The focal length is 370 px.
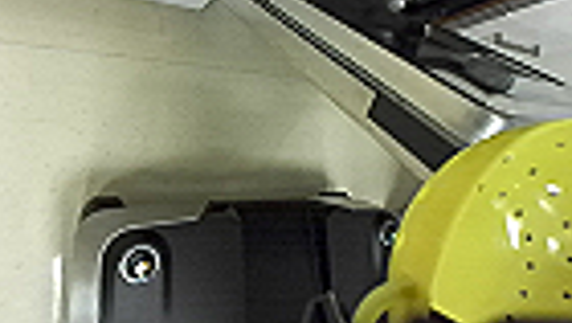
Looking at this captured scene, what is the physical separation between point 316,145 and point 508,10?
588mm

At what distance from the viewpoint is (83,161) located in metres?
0.78

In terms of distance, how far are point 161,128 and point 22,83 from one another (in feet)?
0.89

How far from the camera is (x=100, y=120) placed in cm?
79.5

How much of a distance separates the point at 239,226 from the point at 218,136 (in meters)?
0.34

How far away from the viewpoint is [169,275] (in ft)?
1.93

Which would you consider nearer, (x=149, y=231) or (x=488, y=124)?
(x=488, y=124)

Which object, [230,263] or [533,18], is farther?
[533,18]

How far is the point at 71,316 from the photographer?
0.55 meters

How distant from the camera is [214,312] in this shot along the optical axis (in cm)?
61.8

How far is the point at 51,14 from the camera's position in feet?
2.48

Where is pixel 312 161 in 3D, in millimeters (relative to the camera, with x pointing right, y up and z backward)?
(79, 0, -1087)

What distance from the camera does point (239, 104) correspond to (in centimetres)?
96.3

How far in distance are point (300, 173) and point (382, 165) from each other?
34.0 centimetres

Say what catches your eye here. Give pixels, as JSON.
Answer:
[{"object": "yellow perforated bowl", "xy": [537, 226]}]

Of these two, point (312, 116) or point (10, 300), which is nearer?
point (10, 300)

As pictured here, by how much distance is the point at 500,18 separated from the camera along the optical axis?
870 mm

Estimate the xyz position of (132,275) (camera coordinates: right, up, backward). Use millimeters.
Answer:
(-224, -168, -557)
